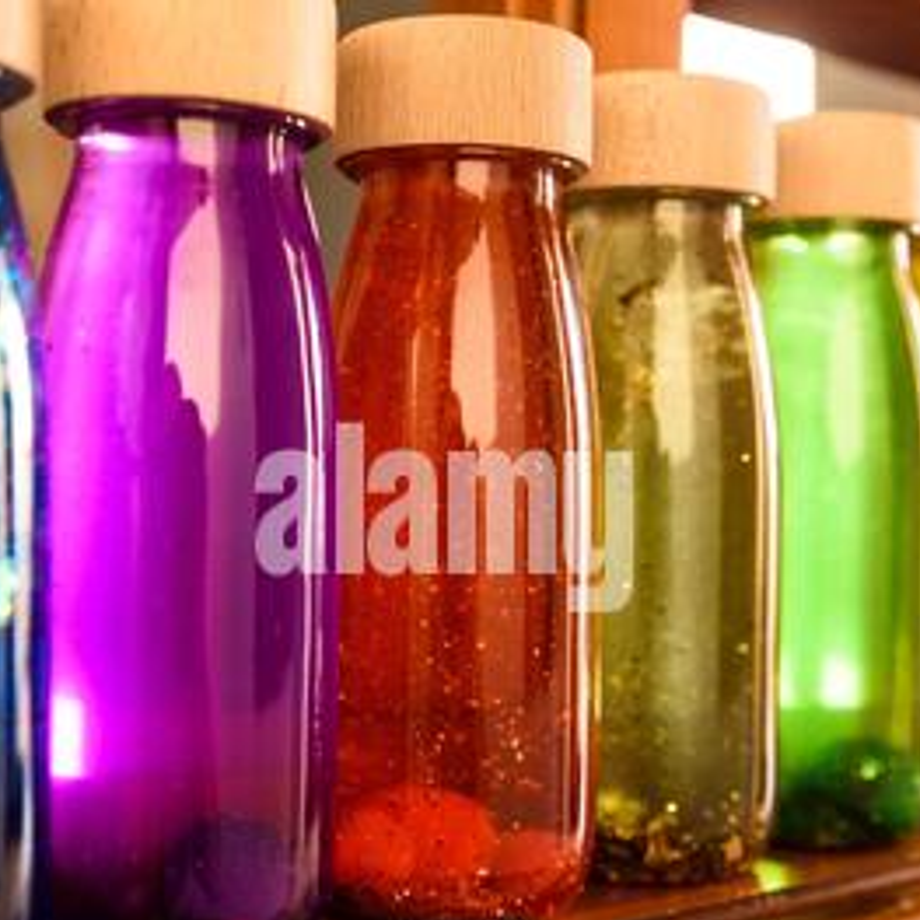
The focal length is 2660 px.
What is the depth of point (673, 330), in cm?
53.4
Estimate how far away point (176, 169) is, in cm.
46.3
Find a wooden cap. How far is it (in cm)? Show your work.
Pixel: (466, 89)
Edges: (337, 82), (592, 92)
Size in the image = √((592 - 337)² + (92 - 82)²) = 255 px
Actual size ≈ 4.7 cm
Distance from the camera = focal length × actual size / size in the image = 2660 × 4.7 / 255 = 49.0 cm
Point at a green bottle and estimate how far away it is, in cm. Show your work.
Pixel: (683, 473)
Edges: (676, 75), (690, 879)
Size in the image = √((690 - 676)² + (879 - 75)²) = 804 px
Actual size ≈ 16.2 cm
Distance from the camera = focal length × actual size / size in the image = 2660 × 16.2 / 804 = 53.6 cm
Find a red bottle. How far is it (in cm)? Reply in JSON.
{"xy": [463, 480], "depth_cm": 49.2}
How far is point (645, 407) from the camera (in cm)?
53.2
